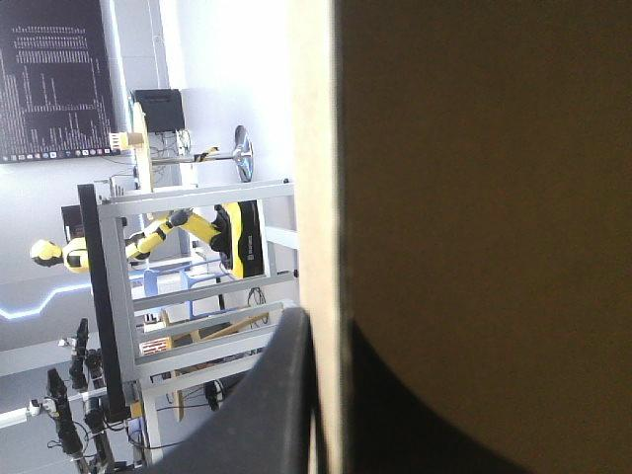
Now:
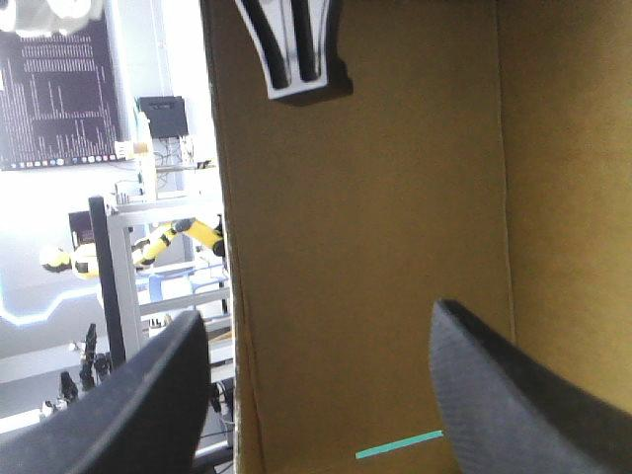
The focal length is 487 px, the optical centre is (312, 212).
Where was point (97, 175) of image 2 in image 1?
[91, 169]
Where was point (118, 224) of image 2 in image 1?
[111, 214]
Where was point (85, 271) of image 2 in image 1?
[77, 264]
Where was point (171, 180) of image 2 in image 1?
[167, 173]
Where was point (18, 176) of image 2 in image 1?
[10, 169]
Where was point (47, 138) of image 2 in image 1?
[40, 131]
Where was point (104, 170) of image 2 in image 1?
[98, 164]
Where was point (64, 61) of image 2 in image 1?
[58, 53]
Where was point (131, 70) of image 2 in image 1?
[127, 62]
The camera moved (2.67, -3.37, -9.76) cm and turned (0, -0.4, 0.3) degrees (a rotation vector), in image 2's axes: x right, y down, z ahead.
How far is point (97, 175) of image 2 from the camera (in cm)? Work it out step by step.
Match in image 1: (91, 169)
Lens distortion: small
Corrected for the turn = (91, 169) rotated by (0, 0.4, -0.3) degrees = (95, 170)
Parallax in y = 170 - 175 = -5 px, too small to triangulate
Depth ≈ 456.3 cm
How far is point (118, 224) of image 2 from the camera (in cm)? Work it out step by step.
Match in image 1: (111, 214)
Lens distortion: small
Corrected for the turn = (111, 214) rotated by (0, 0.4, -0.3) degrees = (115, 215)
Parallax in y = 215 - 224 = -9 px, too small to triangulate
Depth ≈ 170.7 cm
